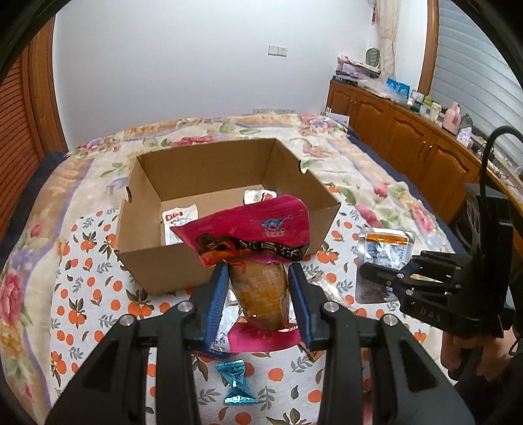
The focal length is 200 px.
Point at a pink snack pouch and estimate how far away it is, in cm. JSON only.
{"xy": [269, 230], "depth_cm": 10.6}
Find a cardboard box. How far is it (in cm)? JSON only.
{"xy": [211, 176], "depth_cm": 43.4}
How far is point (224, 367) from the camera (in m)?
0.206
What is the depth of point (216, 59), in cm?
121.7
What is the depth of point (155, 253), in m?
0.203
